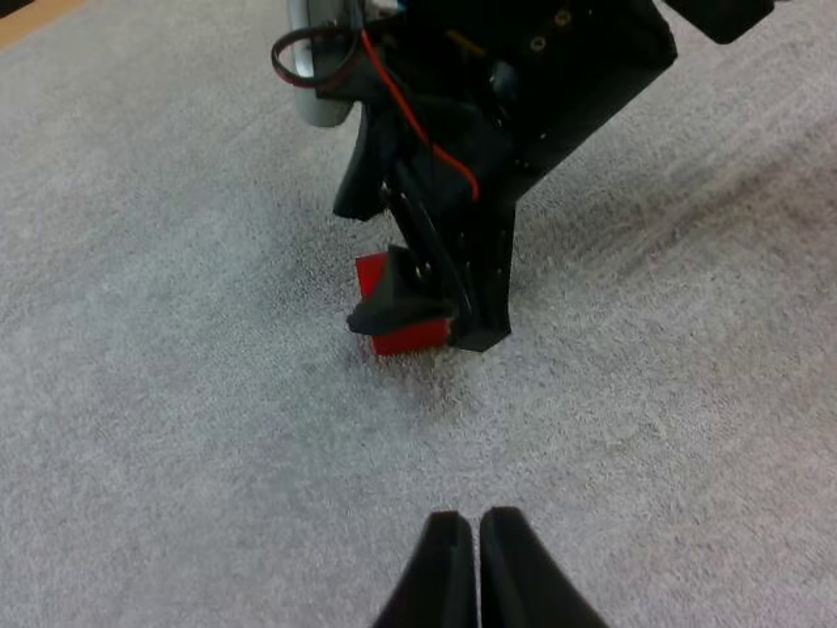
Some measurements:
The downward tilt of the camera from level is 57 deg.
